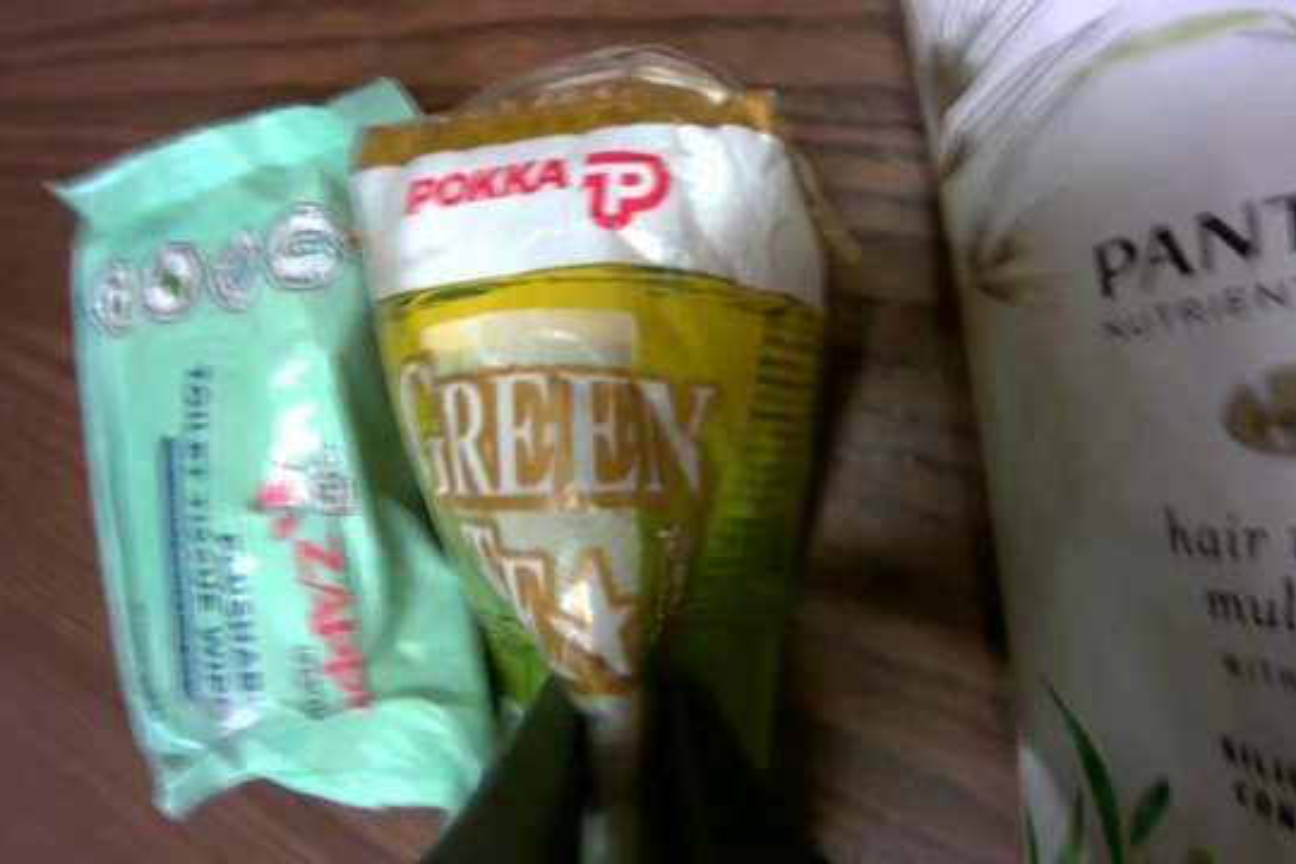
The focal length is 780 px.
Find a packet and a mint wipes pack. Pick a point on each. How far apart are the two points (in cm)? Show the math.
Packet: pixel (596, 260), depth ≈ 8.6 cm
Mint wipes pack: pixel (298, 649), depth ≈ 13.0 cm
Gap in the image plane ≈ 7.6 cm
Depth gap = 13.0 - 8.6 = 4.4 cm
Distance = √(gap in the image plane² + depth gap²) = √(7.6² + 4.4²) = 8.8 cm
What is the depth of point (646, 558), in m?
0.084
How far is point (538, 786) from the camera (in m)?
0.065
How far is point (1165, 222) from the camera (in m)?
0.075
